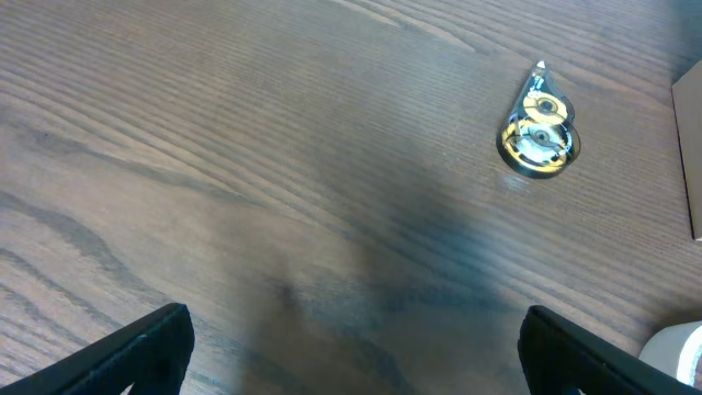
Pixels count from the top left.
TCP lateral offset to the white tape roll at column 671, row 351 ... Right by 14 centimetres.
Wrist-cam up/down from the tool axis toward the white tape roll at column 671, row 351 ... Down.
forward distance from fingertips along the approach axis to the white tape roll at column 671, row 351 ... 4 centimetres.
